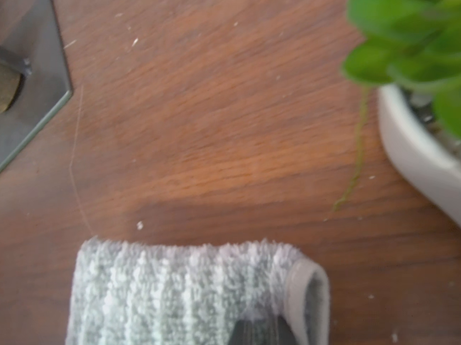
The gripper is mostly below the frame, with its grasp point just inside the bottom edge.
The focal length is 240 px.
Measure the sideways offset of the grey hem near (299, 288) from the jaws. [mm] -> Right by 17 mm.
